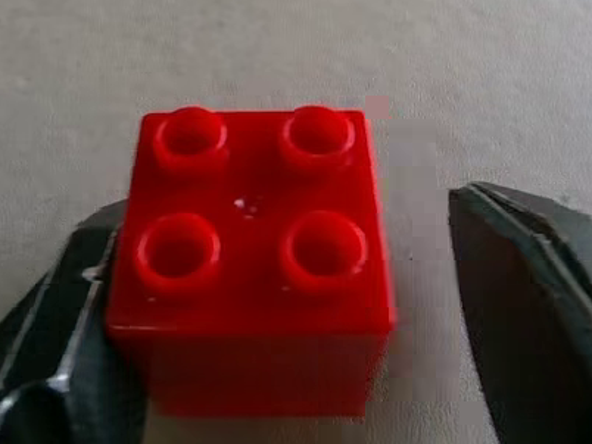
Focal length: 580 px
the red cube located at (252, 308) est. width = 33 mm.
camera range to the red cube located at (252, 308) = 67 mm.
